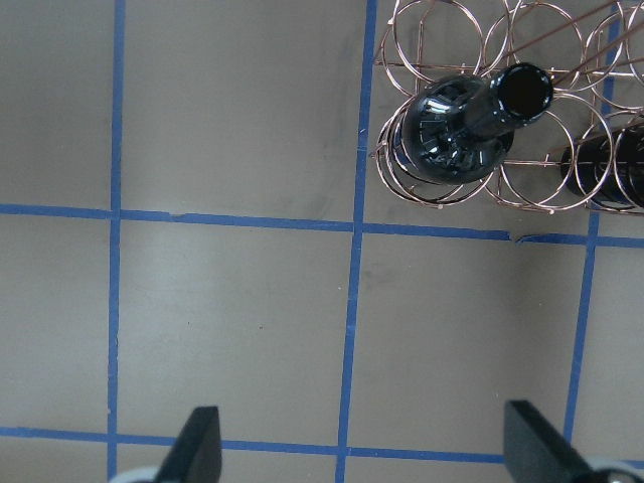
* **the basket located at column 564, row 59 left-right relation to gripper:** right
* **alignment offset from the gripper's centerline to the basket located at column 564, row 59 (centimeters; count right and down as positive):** [22.1, -20.8]
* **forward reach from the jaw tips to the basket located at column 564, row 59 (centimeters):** 31.2
